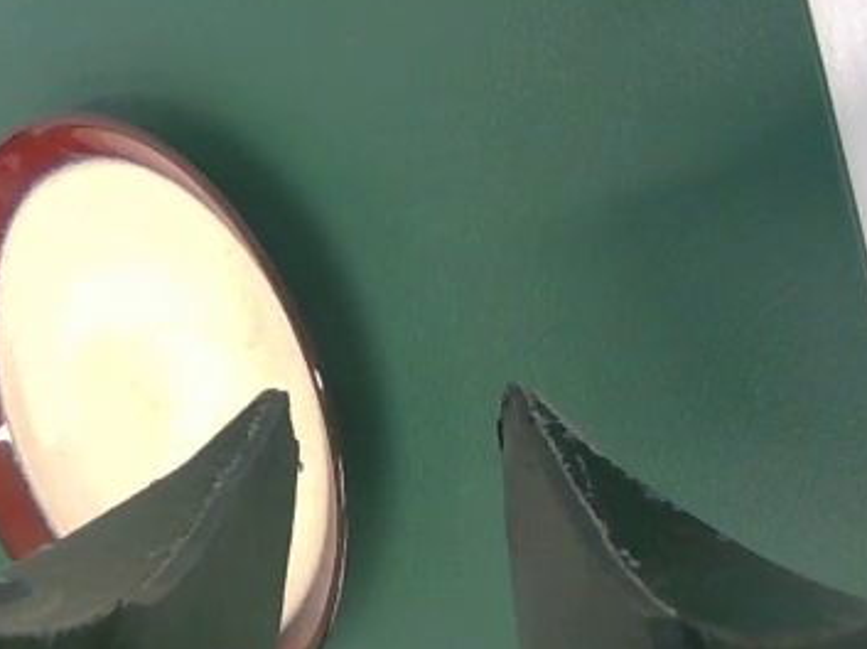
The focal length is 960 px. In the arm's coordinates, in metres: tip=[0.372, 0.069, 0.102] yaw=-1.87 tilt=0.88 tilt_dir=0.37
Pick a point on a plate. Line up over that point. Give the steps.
Plate: at (119, 313)
Where the gripper would land: (635, 300)
Offset right in the image ~ -0.176 m
Offset up in the image ~ -0.027 m
Image right, in the arm's axes = (cos(yaw), sin(yaw)) = (cos(-1.87), sin(-1.87)) = (-0.295, -0.956)
Image up, in the arm's axes = (-sin(yaw), cos(yaw)) = (0.956, -0.295)
Move = offset right * image right + offset up * image up = -0.176 * (-0.295, -0.956) + (-0.027) * (0.956, -0.295) = (0.026, 0.176) m
New position = tip + move = (0.372, 0.069) + (0.026, 0.176) = (0.398, 0.245) m
Length of the move = sqrt(0.026**2 + 0.176**2) = 0.178 m
Lined up already (within 0.02 m)? 0.178 >= 0.02, so no
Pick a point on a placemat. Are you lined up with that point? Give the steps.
Placemat: at (458, 1)
Where the gripper would land: (635, 300)
Offset right in the image ~ -0.048 m
Offset up in the image ~ 0.068 m
Image right, in the arm's axes = (cos(yaw), sin(yaw)) = (cos(-1.87), sin(-1.87)) = (-0.295, -0.956)
Image up, in the arm's axes = (-sin(yaw), cos(yaw)) = (0.956, -0.295)
Move = offset right * image right + offset up * image up = -0.048 * (-0.295, -0.956) + 0.068 * (0.956, -0.295) = (0.079, 0.026) m
New position = tip + move = (0.372, 0.069) + (0.079, 0.026) = (0.451, 0.095) m
Length of the move = sqrt(0.079**2 + 0.026**2) = 0.083 m
Lined up (within 0.02 m)? 0.083 >= 0.02, so no
